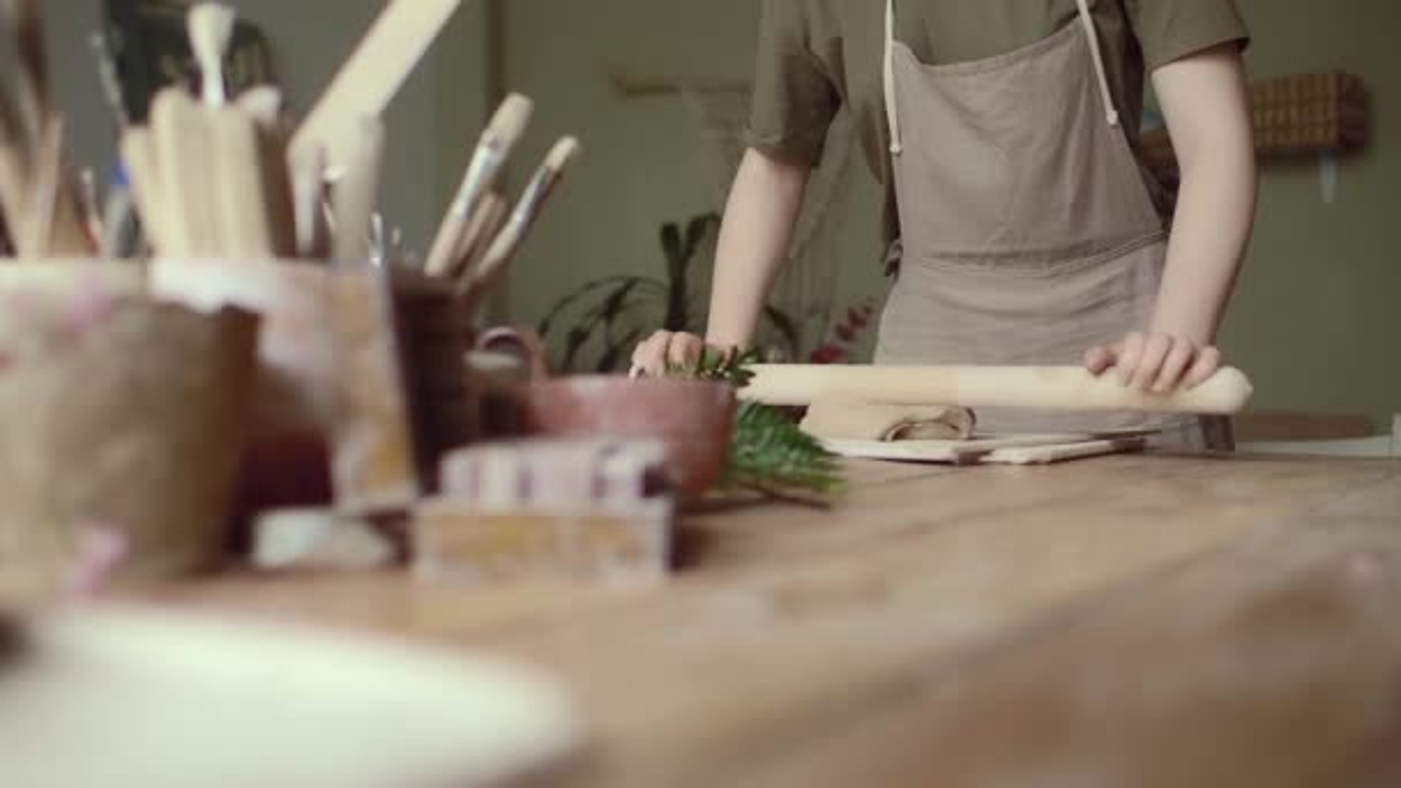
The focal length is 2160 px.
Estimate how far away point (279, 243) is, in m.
1.018
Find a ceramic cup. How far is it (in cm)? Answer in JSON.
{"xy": [623, 411], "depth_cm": 114.3}
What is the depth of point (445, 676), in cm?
75.8
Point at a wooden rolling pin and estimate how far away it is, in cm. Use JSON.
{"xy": [989, 388], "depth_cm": 158.5}
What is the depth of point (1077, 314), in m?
2.131
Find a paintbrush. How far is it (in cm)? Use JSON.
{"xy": [480, 176], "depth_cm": 111.3}
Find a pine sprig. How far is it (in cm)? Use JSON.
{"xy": [766, 438], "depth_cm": 130.4}
